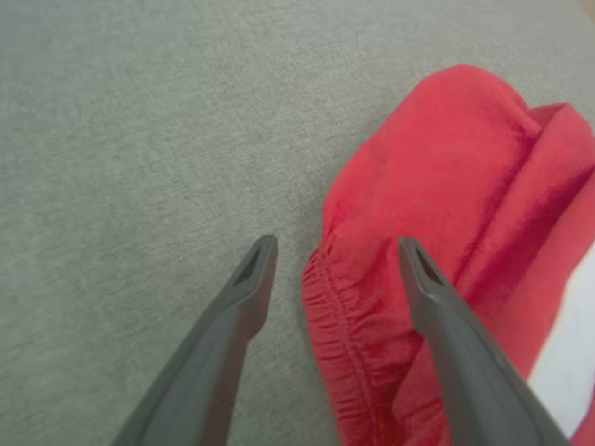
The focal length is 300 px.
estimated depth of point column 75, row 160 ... 12.8 cm
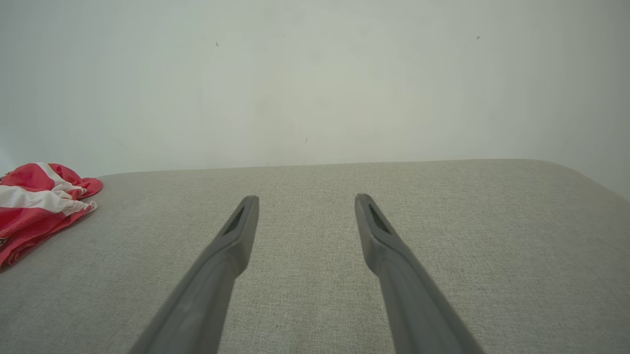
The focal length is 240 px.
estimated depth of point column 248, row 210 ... 10.0 cm
